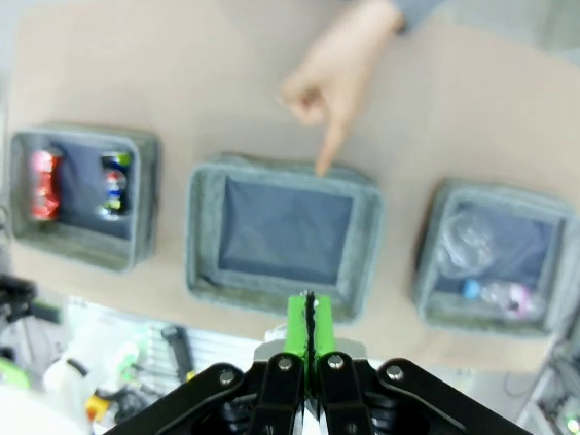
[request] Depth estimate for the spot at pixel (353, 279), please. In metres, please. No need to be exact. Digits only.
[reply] 0.61
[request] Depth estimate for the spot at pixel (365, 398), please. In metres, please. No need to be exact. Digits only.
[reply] 0.10
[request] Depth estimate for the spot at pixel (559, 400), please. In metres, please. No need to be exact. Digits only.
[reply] 1.64
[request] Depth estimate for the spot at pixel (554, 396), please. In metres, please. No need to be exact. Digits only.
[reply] 1.63
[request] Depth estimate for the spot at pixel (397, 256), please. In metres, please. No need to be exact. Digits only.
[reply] 0.61
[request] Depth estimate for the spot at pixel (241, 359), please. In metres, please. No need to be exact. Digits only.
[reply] 0.86
